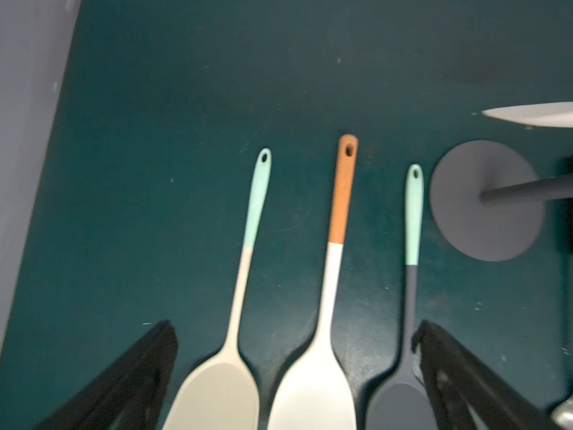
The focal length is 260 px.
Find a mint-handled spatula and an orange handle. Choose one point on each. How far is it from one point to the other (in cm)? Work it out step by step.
Mint-handled spatula: at (399, 408), depth ≈ 28.4 cm
Orange handle: at (348, 142), depth ≈ 31.1 cm
Offset in the image plane ≈ 28.3 cm
Depth offset = 31.1 - 28.4 = 2.7 cm
Distance = √(offset in the image plane² + depth offset²) = √(28.3² + 2.7²) = 28.4 cm
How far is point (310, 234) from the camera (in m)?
0.313
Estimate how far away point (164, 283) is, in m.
0.306
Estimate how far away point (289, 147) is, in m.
0.327
